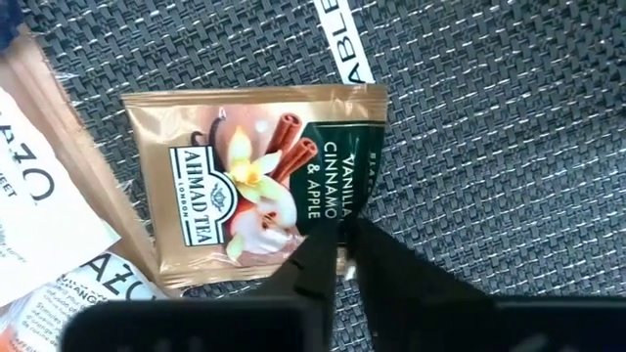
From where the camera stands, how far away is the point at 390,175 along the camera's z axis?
84mm

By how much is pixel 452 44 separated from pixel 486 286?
0.07 metres

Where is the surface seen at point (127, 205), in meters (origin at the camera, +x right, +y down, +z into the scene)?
(-0.055, 0.008, 0.091)

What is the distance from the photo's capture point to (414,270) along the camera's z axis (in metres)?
0.07

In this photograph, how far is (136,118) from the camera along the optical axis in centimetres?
8.5

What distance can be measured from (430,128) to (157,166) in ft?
0.25

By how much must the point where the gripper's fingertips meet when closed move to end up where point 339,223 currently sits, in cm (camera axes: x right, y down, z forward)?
(-0.5, -0.6, -2.2)

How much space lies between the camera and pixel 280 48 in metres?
0.08

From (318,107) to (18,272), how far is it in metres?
0.10

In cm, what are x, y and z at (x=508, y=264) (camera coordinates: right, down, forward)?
(5.5, 2.5, 9.2)

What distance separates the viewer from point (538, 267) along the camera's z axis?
9.2 centimetres

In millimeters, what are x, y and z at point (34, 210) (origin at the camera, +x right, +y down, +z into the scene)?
(-79, 9, 87)

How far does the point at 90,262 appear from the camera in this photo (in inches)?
3.63

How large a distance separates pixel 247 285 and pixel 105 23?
3.21 inches

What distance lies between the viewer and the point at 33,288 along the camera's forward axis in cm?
9.2

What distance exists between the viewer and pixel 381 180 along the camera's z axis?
0.08 meters

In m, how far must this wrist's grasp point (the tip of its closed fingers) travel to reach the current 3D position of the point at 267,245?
0.03

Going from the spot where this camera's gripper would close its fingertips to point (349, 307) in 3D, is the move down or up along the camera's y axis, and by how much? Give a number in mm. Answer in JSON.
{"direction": "down", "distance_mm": 19}

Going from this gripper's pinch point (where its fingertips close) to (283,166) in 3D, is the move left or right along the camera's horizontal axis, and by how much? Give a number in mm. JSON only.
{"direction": "left", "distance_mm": 21}

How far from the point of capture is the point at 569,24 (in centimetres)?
7.5

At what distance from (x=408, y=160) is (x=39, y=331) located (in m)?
0.12
